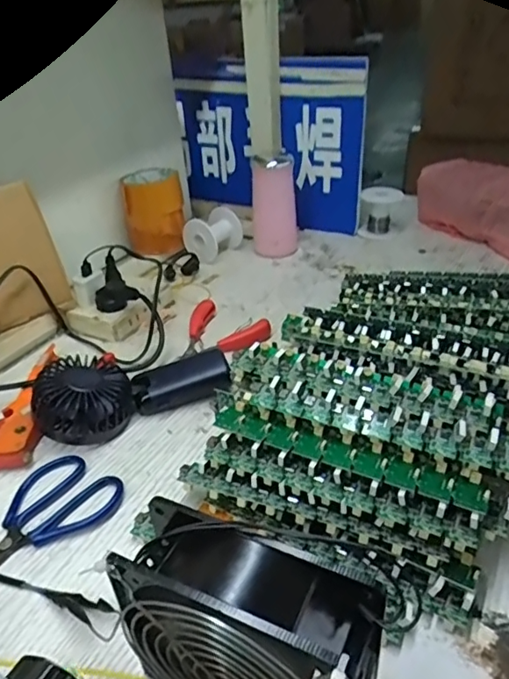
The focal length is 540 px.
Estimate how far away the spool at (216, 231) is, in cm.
80.6
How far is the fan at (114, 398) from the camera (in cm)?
51.5
